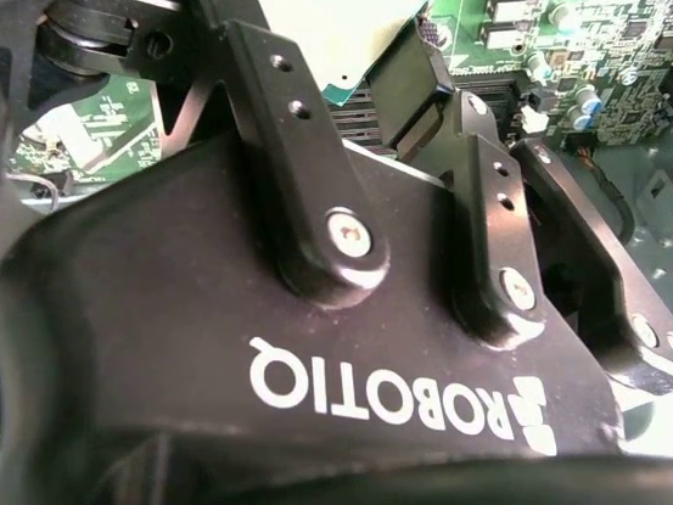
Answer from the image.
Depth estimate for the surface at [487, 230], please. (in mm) It's about 86 mm away.
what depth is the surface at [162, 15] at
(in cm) It's roughly 10.9 cm from the lens.
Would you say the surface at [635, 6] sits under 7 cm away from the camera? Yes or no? No
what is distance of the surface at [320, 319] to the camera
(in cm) Estimated at 6.8 cm.
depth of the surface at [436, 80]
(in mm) That's 136 mm.
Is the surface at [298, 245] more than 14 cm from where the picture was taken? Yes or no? No
